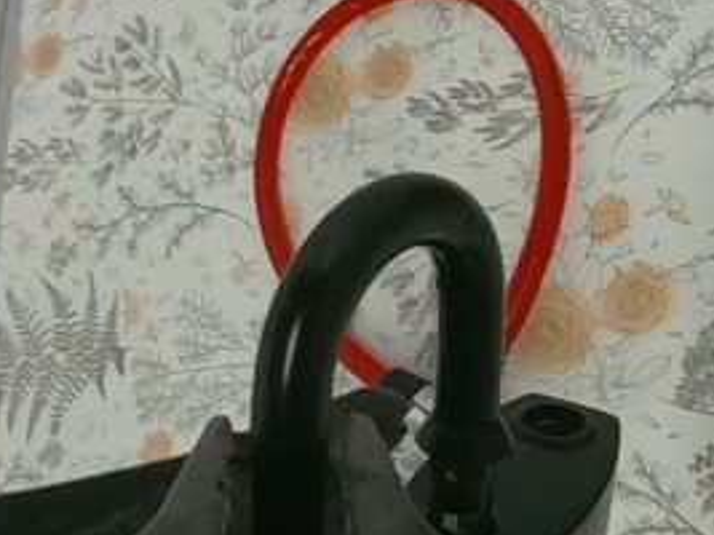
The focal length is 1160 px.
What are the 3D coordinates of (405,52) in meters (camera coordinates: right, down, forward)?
(0.023, -0.107, 0.583)

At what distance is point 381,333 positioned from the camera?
56.2cm

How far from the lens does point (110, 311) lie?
0.665m

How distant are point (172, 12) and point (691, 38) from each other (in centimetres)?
31.0

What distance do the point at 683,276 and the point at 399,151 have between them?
156mm

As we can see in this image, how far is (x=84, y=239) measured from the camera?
686mm

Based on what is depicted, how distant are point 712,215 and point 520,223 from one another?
8.7 centimetres

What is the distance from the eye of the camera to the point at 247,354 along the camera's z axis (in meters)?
0.606

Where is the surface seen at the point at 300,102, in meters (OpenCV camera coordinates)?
(-0.030, -0.087, 0.615)

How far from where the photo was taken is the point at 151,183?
2.178 feet

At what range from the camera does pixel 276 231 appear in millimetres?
602

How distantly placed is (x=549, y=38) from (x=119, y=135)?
27.3 cm

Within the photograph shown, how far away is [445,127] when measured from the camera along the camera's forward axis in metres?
0.564

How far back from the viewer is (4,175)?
0.737 m

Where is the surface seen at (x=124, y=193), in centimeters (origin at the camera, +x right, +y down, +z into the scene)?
(-13.7, -4.3, 67.4)

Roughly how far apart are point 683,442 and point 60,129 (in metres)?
0.427

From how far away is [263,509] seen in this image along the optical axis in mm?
132
